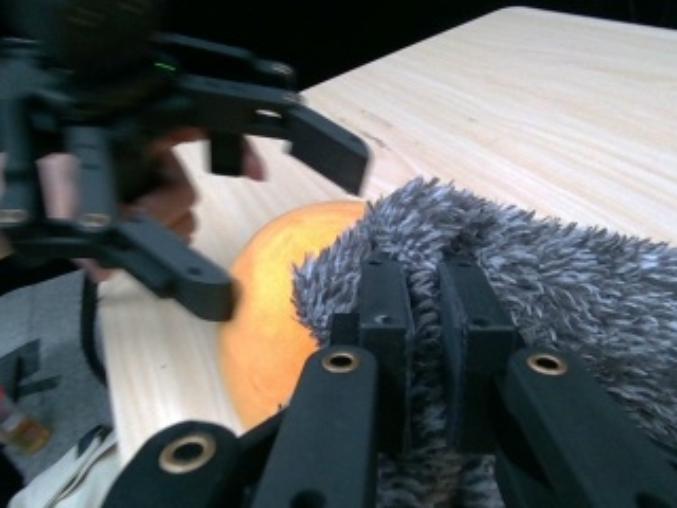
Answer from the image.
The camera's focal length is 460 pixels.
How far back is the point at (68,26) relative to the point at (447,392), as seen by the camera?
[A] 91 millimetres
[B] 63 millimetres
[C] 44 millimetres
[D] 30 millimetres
A
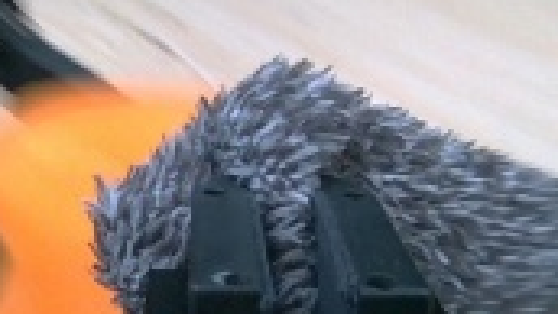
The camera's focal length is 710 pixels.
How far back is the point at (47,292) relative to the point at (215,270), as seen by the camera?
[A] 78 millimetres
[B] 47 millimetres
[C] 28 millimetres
B
